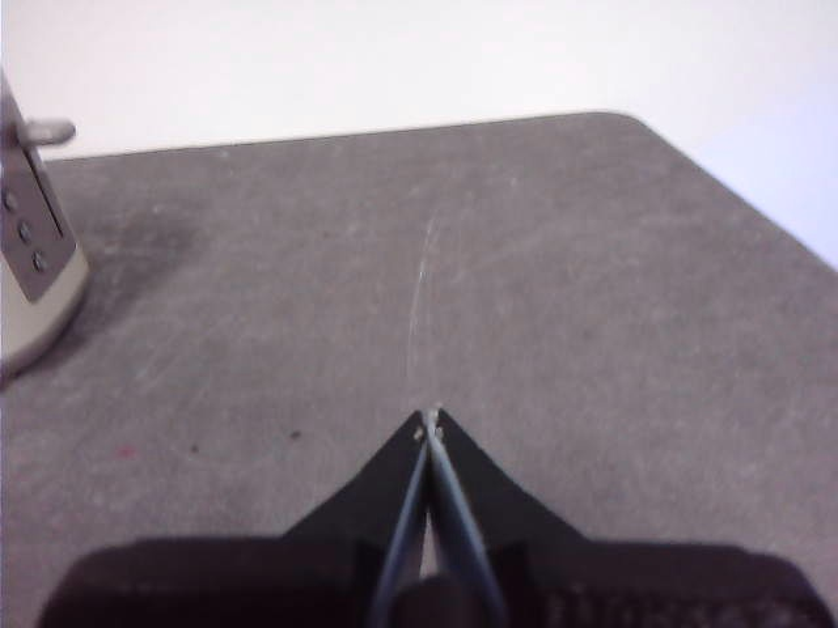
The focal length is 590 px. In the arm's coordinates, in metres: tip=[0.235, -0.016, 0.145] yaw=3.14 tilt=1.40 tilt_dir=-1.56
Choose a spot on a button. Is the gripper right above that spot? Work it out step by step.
Button: at (50, 131)
Where the gripper would land: below the picture
Gap right in the picture: about -0.230 m
Gap up in the picture: about 0.272 m
Picture right, in the arm's axes = (cos(yaw), sin(yaw)) = (cos(3.14), sin(3.14)) = (-1.000, 0.002)
Picture up, in the arm's axes = (-sin(yaw), cos(yaw)) = (-0.002, -1.000)
Move = gap right * picture right + gap up * picture up = -0.230 * (-1.000, 0.002) + 0.272 * (-0.002, -1.000) = (0.229, -0.272) m
Target = tip + move = (0.235, -0.016) + (0.229, -0.272) = (0.464, -0.288) m
Distance to move = sqrt(0.229^2 + (-0.272)^2) = 0.356 m
Lined up (within 0.02 m)? 0.356 >= 0.02, so no
